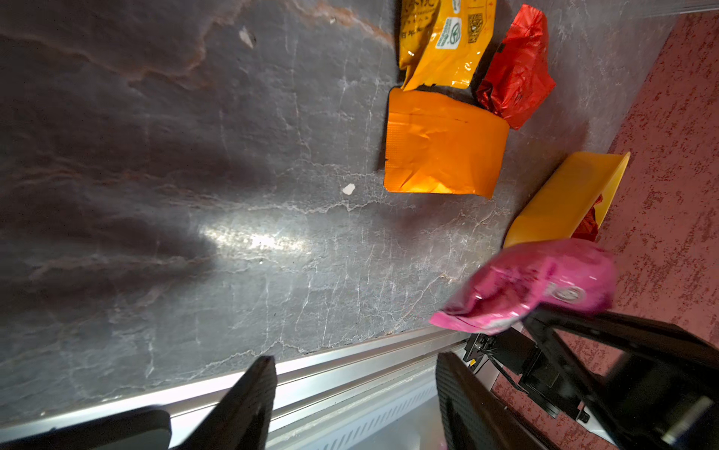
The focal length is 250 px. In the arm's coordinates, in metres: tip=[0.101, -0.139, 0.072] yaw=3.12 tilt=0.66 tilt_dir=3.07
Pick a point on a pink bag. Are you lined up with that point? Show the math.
Pink bag: at (563, 274)
Going straight down, the gripper lands at: (284, 273)
Offset right in the picture ~ 0.121 m
Offset up in the picture ~ -0.001 m
Picture right, in the arm's axes = (cos(yaw), sin(yaw)) = (cos(3.12), sin(3.12)) = (-1.000, 0.022)
Picture up, in the arm's axes = (-sin(yaw), cos(yaw)) = (-0.022, -1.000)
Move = offset right * picture right + offset up * picture up = 0.121 * (-1.000, 0.022) + (-0.001) * (-0.022, -1.000) = (-0.121, 0.004) m
Target = tip + move = (0.101, -0.139) + (-0.121, 0.004) = (-0.020, -0.135) m
Distance to move = sqrt((-0.121)**2 + 0.004**2) = 0.121 m
Lined up (within 0.02 m)? 0.121 >= 0.02, so no
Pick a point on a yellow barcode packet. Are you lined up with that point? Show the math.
Yellow barcode packet: at (445, 29)
Going straight down, the gripper lands at: (284, 273)
Offset right in the picture ~ 0.085 m
Offset up in the picture ~ 0.108 m
Picture right, in the arm's axes = (cos(yaw), sin(yaw)) = (cos(3.12), sin(3.12)) = (-1.000, 0.022)
Picture up, in the arm's axes = (-sin(yaw), cos(yaw)) = (-0.022, -1.000)
Move = offset right * picture right + offset up * picture up = 0.085 * (-1.000, 0.022) + 0.108 * (-0.022, -1.000) = (-0.087, -0.106) m
Target = tip + move = (0.101, -0.139) + (-0.087, -0.106) = (0.014, -0.245) m
Distance to move = sqrt((-0.087)**2 + (-0.106)**2) = 0.137 m
Lined up (within 0.02 m)? 0.137 >= 0.02, so no
